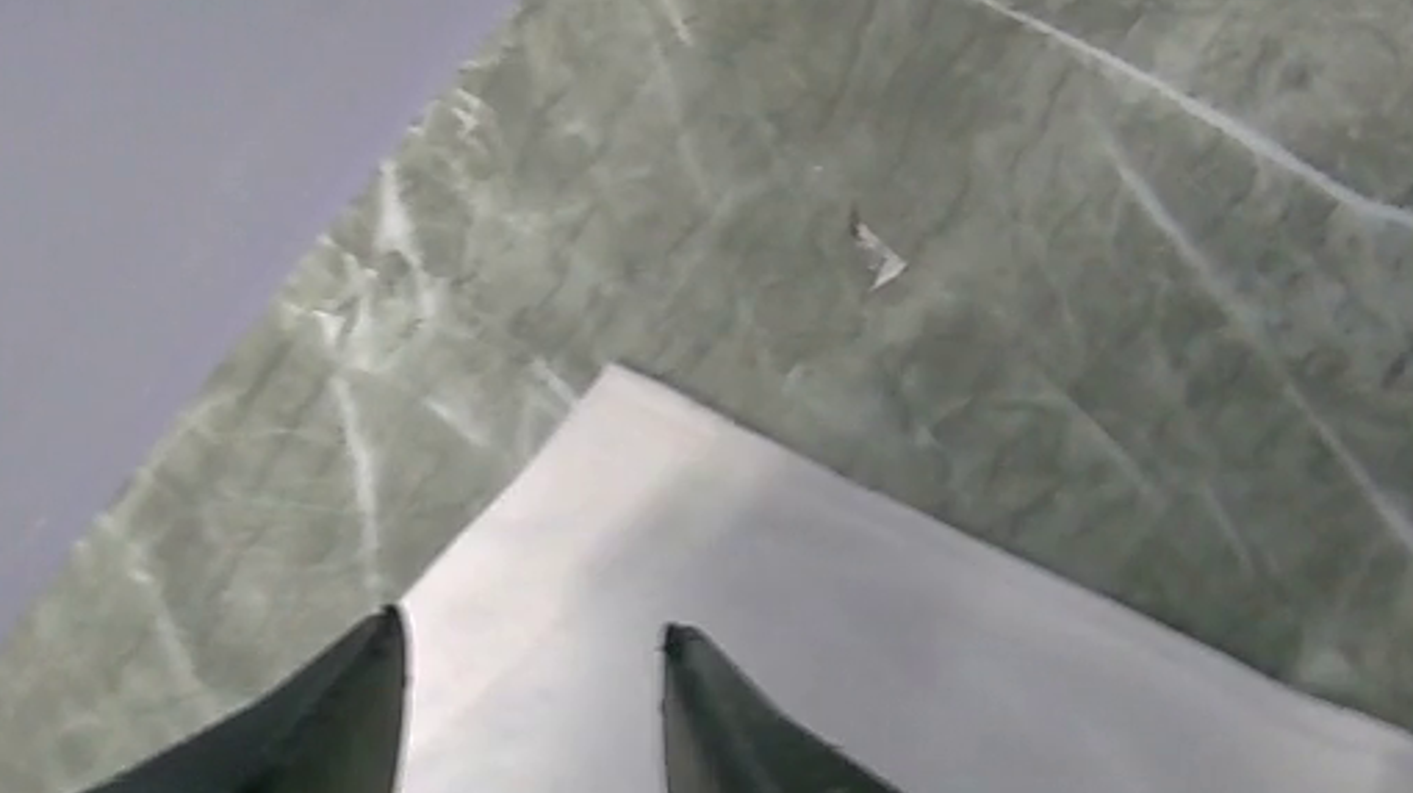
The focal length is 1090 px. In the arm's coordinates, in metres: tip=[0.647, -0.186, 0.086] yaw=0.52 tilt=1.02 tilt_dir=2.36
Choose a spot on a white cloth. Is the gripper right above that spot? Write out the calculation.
White cloth: pixel (1062, 725)
Where the gripper would land: (666, 637)
Offset right in the image ≈ 0.066 m
Offset up in the image ≈ -0.013 m
Image right, in the arm's axes = (cos(yaw), sin(yaw)) = (cos(0.52), sin(0.52)) = (0.868, 0.497)
Image up, in the arm's axes = (-sin(yaw), cos(yaw)) = (-0.497, 0.868)
Move = offset right × image right + offset up × image up = 0.066 × (0.868, 0.497) + (-0.013) × (-0.497, 0.868) = (0.064, 0.022) m
New position = tip + move = (0.647, -0.186) + (0.064, 0.022) = (0.711, -0.164) m
Length of the move = √(0.064² + 0.022²) = 0.068 m
Lined up (within 0.02 m)? 0.068 ≥ 0.02, so no
